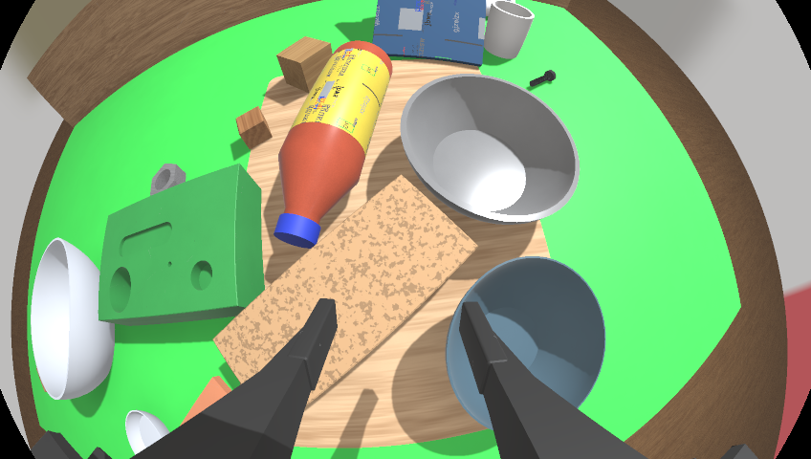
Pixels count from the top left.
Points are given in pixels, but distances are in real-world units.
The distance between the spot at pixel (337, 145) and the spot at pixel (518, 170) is 16 centimeters.
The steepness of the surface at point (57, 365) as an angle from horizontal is 76 degrees.
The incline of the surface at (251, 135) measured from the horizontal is 90 degrees.
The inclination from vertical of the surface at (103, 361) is 24 degrees.
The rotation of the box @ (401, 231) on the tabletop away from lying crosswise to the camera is 44 degrees.
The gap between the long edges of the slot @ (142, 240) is 2 centimeters.
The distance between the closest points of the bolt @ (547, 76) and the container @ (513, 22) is 5 centimeters.
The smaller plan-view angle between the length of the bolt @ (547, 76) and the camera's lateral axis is 37 degrees.
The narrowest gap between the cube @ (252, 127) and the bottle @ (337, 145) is 5 centimeters.
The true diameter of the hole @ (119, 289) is 4 centimeters.
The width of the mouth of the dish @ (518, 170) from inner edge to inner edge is 14 centimeters.
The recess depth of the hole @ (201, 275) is 1 centimeter.
